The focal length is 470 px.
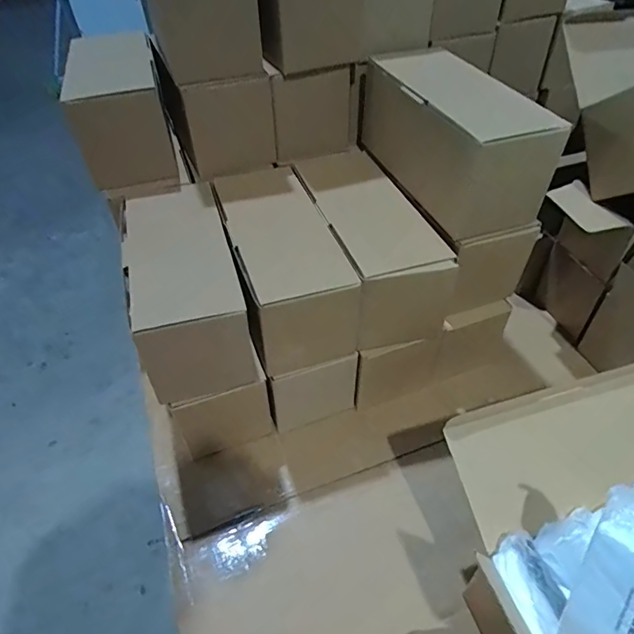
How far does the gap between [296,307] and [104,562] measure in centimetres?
107.4

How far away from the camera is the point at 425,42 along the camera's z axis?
54.8 centimetres

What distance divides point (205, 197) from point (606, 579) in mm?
458

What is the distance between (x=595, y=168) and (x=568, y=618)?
412mm

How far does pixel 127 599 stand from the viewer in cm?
107.9

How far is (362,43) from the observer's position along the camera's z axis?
502mm

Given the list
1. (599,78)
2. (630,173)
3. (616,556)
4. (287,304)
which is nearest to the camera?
(616,556)

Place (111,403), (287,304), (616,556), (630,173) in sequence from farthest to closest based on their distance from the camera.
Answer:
(111,403) → (630,173) → (287,304) → (616,556)

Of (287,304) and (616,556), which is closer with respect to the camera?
(616,556)

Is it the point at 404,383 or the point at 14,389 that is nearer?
the point at 404,383

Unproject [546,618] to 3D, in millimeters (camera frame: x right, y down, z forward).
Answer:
(152, 199, 310)

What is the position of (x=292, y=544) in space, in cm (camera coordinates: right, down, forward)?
(-2.3, 21.3, 44.0)

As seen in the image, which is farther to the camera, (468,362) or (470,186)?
(468,362)

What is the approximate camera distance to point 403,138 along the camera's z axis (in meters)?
0.482

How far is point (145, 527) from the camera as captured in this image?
47.19 inches

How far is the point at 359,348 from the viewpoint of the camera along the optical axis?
469 mm

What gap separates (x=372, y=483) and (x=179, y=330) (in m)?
0.253

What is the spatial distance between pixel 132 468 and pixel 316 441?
3.359ft

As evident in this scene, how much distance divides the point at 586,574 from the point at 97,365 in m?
1.684

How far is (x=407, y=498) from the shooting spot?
1.510 feet

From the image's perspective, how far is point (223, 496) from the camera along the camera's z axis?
466 millimetres

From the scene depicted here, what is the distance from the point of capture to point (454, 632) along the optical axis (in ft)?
1.270

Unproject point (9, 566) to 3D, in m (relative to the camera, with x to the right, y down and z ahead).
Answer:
(-0.739, 0.599, 1.128)
